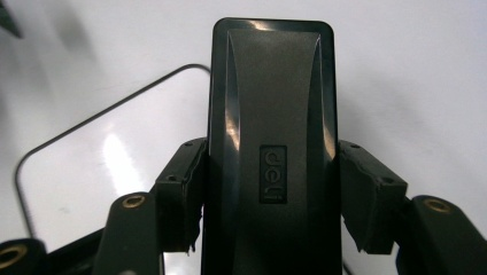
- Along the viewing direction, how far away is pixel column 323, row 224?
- Its depth is about 77 millimeters.
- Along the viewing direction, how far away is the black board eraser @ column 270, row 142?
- Its depth is about 80 millimeters.
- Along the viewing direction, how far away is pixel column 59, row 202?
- Its depth is about 170 millimeters.
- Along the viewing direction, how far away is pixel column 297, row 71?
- Its depth is about 84 millimeters.
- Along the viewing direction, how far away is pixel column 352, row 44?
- Its depth is about 199 millimeters.
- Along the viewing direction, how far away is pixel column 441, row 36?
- Its depth is about 197 millimeters.
